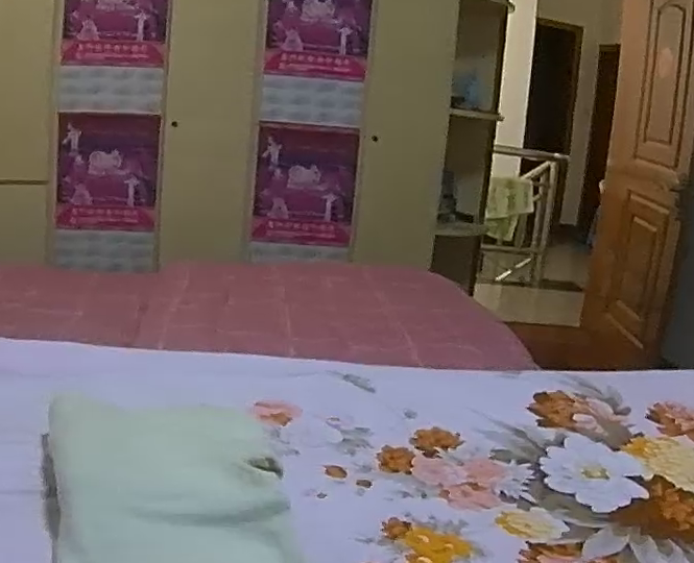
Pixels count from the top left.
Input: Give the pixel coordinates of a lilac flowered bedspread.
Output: x=593, y=472
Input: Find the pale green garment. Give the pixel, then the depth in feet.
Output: x=181, y=509, 2 feet
